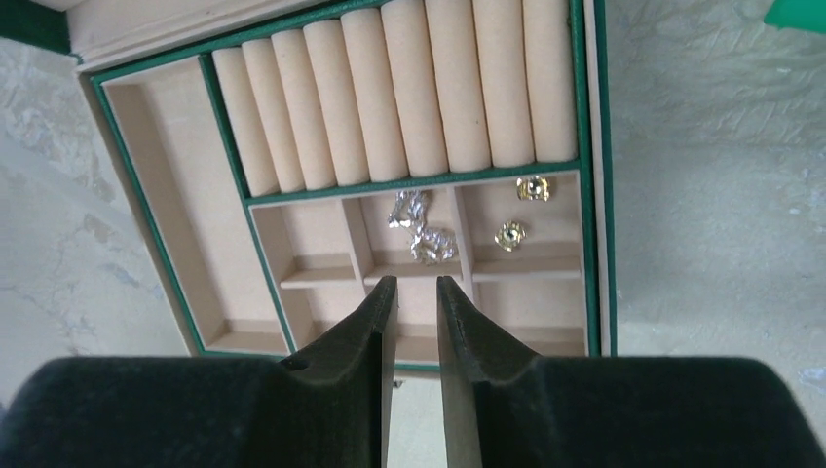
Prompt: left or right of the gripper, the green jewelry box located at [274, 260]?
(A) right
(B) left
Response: B

